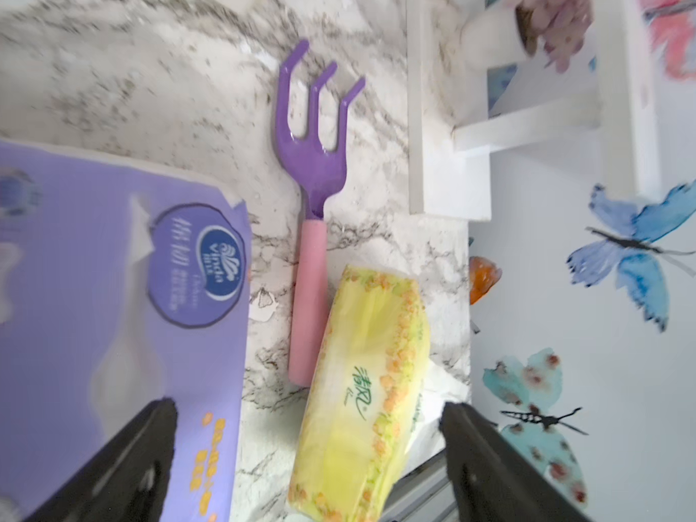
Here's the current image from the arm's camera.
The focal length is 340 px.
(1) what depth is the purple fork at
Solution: about 9.9 in
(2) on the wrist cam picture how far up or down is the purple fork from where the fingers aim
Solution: up by 0.4 in
